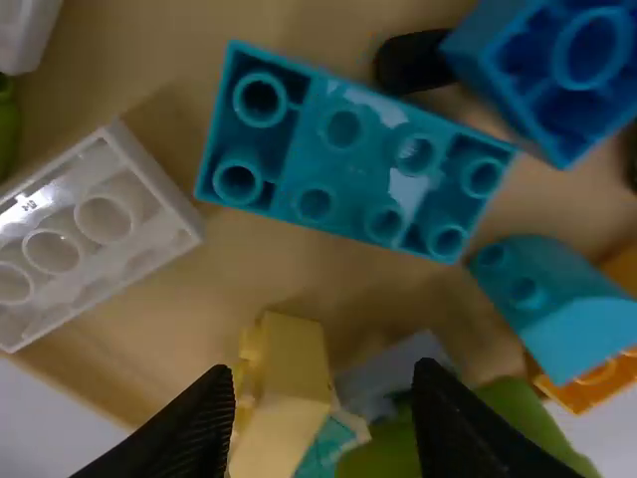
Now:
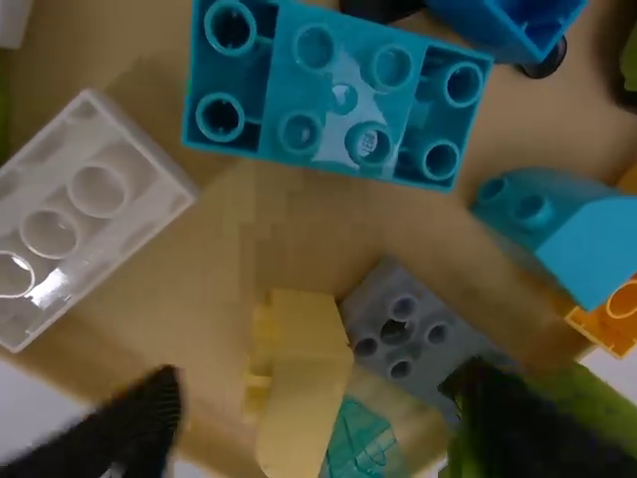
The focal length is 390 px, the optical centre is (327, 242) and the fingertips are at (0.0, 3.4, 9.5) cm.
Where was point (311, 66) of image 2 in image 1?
[334, 145]
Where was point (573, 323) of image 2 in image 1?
[540, 385]
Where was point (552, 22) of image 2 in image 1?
[584, 137]
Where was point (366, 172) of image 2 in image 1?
[375, 242]
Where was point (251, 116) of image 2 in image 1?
[267, 175]
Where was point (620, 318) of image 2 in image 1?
[587, 384]
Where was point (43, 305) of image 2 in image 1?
[40, 314]
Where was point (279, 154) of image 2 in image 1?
[291, 218]
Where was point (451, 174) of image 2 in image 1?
[454, 255]
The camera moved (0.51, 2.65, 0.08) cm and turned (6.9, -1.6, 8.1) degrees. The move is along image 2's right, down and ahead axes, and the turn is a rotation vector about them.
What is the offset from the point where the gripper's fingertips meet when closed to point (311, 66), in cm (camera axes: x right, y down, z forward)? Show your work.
Same point in image 1: (334, 145)
Lens distortion: small
Without the rotation = (334, 145) rotated by (-6.9, 1.6, -8.1) degrees = (334, 193)
Disparity in y = 193 − 66 = 127 px
Pixels from centre = 193 − 242 = -49 px
Depth = (focal length × move down − pixels from centre × move ahead) ÷ disparity = (390 × 2.65 − (-49) × 0.08) ÷ 127 = (1033.5 − (-3.92)) ÷ 127 = 1037.42 ÷ 127 = 8.2 cm
Right of the camera = (x − centre x) × depth ÷ focal length = (311 − 327) × 8.2 ÷ 390 = -0.3 cm
Down from the camera = (y − centre y) × depth ÷ focal length = (66 − 242) × 8.2 ÷ 390 = -3.7 cm
From the fingertips = (right, down, depth) − fingertips = (-0.3, -3.7, 8.2) − (0.0, 3.4, 9.5) = (-0.3, -7.1, -1.3) cm
Between the fingers? no
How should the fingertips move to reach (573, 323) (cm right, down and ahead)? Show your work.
Same point in image 1: (540, 385)
Lens distortion: small
Without the rotation = (540, 385) rotated by (-6.9, 1.6, -8.1) degrees = (588, 409)
Disparity in y = 409 − 323 = 86 px
Pixels from centre = 409 − 242 = 167 px
Depth = (focal length × move down − pixels from centre × move ahead) ÷ disparity = (390 × 2.65 − 167 × 0.08) ÷ 86 = (1033.5 − 13.36) ÷ 86 = 1020.14 ÷ 86 = 11.9 cm
Right of the camera = (x − centre x) × depth ÷ focal length = (573 − 327) × 11.9 ÷ 390 = 7.5 cm
Down from the camera = (y − centre y) × depth ÷ focal length = (323 − 242) × 11.9 ÷ 390 = 2.5 cm
From the fingertips = (right, down, depth) − fingertips = (7.5, 2.5, 11.9) − (0.0, 3.4, 9.5) = (7.5, -0.9, 2.4) cm
Between the fingers? no
